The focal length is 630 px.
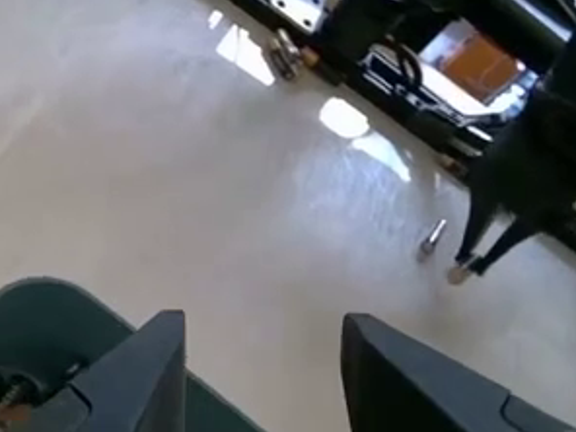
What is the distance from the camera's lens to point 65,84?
394 mm

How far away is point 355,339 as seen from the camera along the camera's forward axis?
9.7cm

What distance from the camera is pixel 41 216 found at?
1.064ft

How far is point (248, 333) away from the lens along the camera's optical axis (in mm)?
367

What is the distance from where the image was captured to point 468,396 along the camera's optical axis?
7.6 centimetres

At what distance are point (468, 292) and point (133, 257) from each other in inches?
11.79

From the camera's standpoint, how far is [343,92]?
608 millimetres

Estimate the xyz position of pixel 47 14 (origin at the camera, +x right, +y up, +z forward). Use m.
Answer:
(-0.168, 0.141, 0.423)

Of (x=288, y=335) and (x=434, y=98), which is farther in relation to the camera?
(x=434, y=98)

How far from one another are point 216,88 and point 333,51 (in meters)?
0.16

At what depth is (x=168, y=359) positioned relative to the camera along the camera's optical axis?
84mm

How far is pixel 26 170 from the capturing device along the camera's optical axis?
1.102ft

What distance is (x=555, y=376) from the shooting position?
53.7cm

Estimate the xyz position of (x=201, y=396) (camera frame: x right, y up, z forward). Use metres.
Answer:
(-0.036, -0.074, 0.254)

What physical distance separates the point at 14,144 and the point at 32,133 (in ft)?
0.05

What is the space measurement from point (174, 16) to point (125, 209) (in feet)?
0.72

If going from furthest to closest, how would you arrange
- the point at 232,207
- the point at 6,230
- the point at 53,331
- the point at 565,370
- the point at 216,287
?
the point at 565,370
the point at 232,207
the point at 216,287
the point at 6,230
the point at 53,331

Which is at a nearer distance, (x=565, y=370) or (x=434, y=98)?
(x=565, y=370)

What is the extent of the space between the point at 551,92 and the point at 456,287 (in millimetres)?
167

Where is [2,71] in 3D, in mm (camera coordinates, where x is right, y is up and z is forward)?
(-175, 90, 367)

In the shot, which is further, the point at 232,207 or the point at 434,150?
the point at 434,150

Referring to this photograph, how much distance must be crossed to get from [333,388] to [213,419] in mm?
140

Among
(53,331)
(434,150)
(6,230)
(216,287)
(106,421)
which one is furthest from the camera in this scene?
(434,150)
